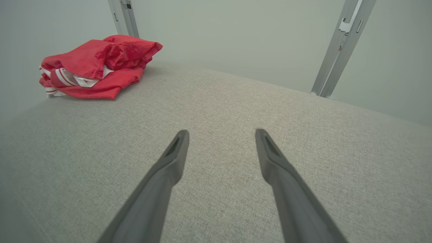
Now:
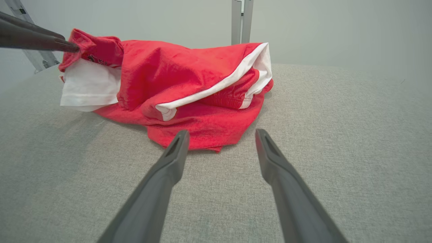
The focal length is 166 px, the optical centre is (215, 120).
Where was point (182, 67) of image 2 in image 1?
moved
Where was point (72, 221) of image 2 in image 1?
out of view
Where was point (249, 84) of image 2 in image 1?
moved
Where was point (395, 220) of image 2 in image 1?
out of view
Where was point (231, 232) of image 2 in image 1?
out of view
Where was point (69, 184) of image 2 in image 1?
hidden
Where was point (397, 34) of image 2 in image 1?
out of view
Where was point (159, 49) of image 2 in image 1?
moved
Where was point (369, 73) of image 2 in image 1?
out of view
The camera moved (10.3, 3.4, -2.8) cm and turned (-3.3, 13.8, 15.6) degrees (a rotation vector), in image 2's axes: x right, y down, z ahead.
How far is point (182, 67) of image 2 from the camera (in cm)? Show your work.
In image 1: it moved, so can't triangulate
Depth ≈ 20.9 cm
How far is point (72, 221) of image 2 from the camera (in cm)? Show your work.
In image 1: out of view, so can't triangulate
Depth ≈ 18.2 cm
